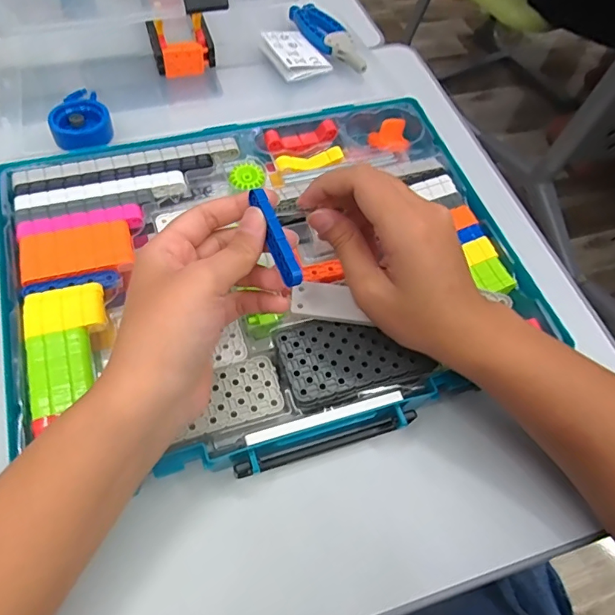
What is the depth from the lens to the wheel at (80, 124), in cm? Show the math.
Opposite edges: (48, 124), (112, 124)
True size across the view ≈ 5.5 cm
Size in the image = 112 − 48 = 64 px
Focal length ≈ 470 px
Depth = focal length × true size / size in the image = 470 × 5.5 / 64 = 40.4 cm
